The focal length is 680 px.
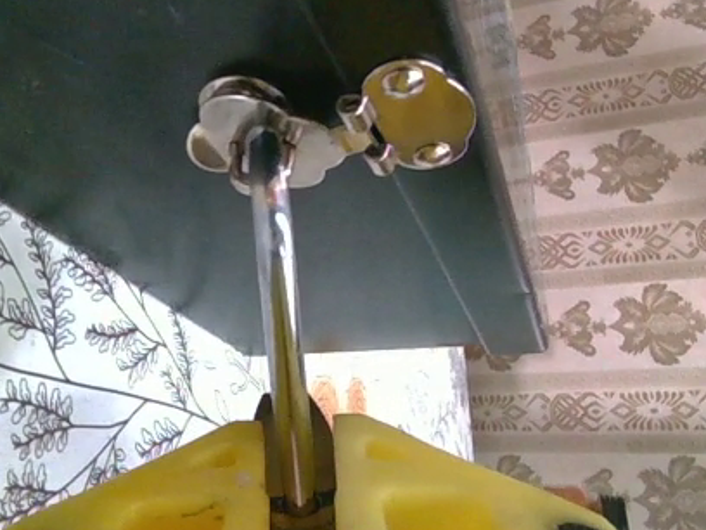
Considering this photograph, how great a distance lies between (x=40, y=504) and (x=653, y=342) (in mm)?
576

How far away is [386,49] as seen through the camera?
0.239ft

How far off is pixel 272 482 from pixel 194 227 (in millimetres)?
55

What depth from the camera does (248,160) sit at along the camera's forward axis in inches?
3.29

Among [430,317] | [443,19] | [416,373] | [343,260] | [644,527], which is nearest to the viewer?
[443,19]

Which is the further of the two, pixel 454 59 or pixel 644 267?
pixel 644 267

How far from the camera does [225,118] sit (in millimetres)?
80

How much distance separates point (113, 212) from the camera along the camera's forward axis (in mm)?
116

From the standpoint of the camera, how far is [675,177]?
616mm

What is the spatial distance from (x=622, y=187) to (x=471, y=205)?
1.874 feet

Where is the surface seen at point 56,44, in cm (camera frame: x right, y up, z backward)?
(-3.5, 2.6, -7.4)

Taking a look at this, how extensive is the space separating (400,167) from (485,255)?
3.4cm

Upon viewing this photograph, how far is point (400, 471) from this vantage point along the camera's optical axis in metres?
0.078

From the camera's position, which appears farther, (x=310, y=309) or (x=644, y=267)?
(x=644, y=267)

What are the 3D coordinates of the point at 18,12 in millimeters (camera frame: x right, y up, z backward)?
(-37, 28, -69)

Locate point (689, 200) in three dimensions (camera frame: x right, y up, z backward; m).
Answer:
(0.292, 0.058, -0.611)

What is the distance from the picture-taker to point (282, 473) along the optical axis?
3.17 inches

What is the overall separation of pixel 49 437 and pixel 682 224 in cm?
59.8

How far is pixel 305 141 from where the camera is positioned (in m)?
0.086

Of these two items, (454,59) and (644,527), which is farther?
(644,527)

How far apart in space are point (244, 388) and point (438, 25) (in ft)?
0.494

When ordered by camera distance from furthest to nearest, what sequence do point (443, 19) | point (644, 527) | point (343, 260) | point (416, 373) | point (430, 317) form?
point (644, 527)
point (416, 373)
point (430, 317)
point (343, 260)
point (443, 19)

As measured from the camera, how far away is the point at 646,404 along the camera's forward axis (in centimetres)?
60.1
